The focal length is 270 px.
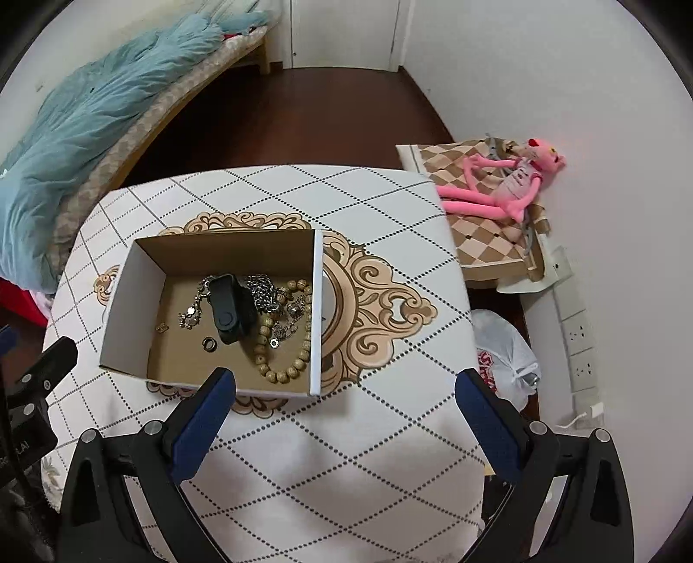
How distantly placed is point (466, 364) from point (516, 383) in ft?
1.278

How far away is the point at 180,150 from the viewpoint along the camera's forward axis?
3.297 feet

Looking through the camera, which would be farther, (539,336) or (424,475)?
(539,336)

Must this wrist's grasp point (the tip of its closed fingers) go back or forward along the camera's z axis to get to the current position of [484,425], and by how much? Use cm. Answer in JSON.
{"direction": "back", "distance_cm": 4.9}

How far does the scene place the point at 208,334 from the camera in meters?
0.223

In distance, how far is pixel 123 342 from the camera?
16.8 centimetres

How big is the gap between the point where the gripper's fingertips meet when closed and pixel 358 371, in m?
0.096

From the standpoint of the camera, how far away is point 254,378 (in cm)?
21.1

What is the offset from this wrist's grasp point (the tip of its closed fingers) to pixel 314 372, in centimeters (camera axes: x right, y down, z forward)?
(-1.9, 0.8, 2.1)

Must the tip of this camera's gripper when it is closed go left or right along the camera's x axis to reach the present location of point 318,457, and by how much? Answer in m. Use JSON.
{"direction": "left", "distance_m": 0.022}

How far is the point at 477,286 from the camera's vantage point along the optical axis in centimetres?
59.3

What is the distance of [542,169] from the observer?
47.6 centimetres

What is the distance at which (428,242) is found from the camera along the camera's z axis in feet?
0.928

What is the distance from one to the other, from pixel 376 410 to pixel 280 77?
2.153m

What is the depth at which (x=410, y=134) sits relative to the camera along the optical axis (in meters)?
1.134

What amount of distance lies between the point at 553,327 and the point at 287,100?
167.1 centimetres

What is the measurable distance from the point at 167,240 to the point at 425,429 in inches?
10.85

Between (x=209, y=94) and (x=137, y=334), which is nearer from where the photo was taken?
(x=137, y=334)

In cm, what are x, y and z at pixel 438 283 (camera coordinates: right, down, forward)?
(9.5, -1.1, 26.1)

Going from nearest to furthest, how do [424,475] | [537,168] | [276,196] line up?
[424,475] < [276,196] < [537,168]

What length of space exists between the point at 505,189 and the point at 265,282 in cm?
63.2

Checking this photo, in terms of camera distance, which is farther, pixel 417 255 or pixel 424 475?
pixel 417 255

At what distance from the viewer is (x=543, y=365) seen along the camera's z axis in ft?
1.781

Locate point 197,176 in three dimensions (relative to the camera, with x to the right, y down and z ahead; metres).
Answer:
(-0.211, -0.170, 0.315)

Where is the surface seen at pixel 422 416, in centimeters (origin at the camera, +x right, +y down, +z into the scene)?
(6.7, 10.5, 20.6)

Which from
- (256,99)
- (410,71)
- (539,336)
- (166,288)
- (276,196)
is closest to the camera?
(166,288)

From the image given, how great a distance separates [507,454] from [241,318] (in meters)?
0.178
